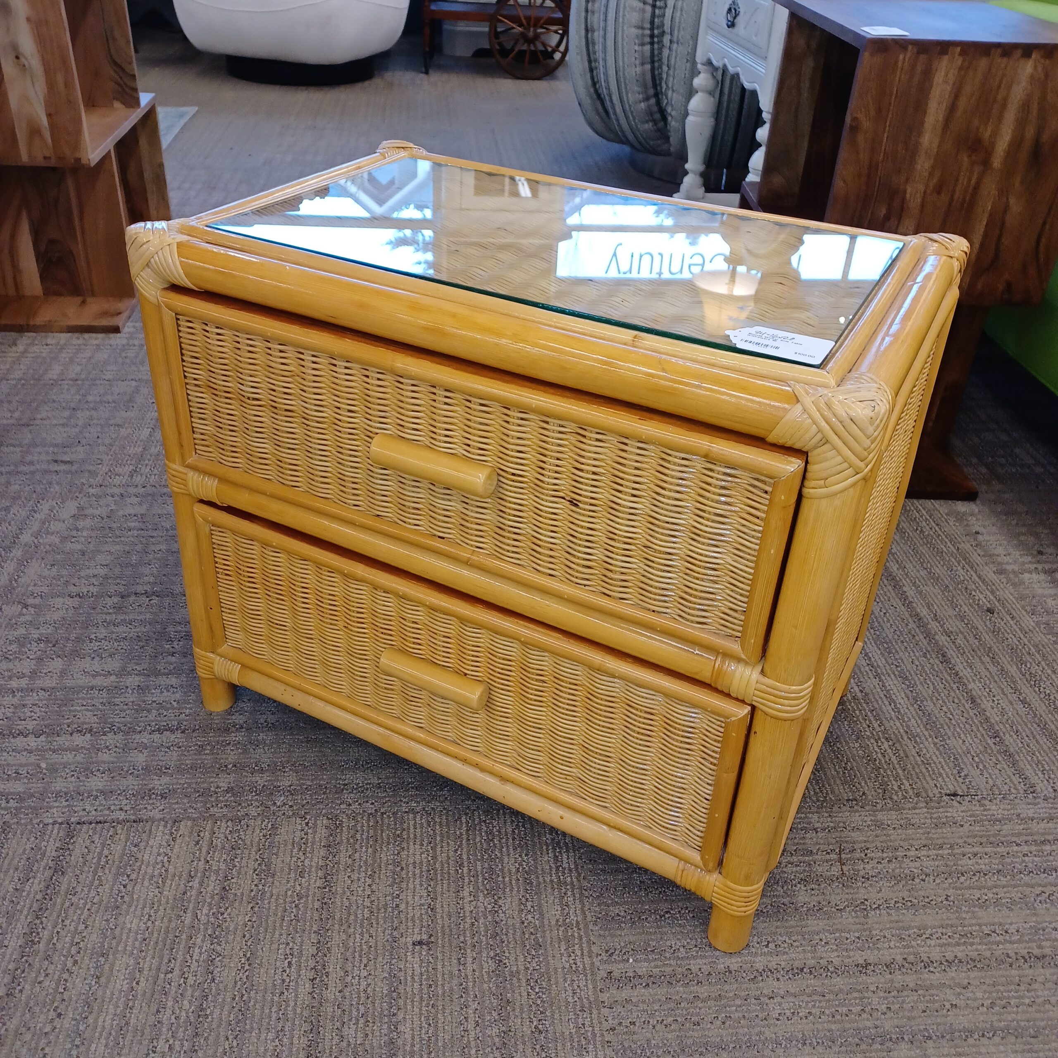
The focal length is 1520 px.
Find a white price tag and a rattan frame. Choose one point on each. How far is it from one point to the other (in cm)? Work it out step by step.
White price tag: pixel (782, 344), depth: about 111.2 cm
Rattan frame: pixel (586, 365), depth: about 110.9 cm
Difference in the image plane: about 14.5 cm
Depth difference = 111.2 - 110.9 = 0.3 cm
Straight-line distance = sqrt(difference in the image plane^2 + depth difference^2) = sqrt(14.5^2 + 0.3^2) = 14.5 cm
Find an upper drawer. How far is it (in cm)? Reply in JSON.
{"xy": [496, 471], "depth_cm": 119.0}
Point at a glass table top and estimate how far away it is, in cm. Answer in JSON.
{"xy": [589, 253], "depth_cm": 126.9}
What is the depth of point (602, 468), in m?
1.147
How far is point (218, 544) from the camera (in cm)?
139.4
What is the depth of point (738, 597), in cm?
114.0
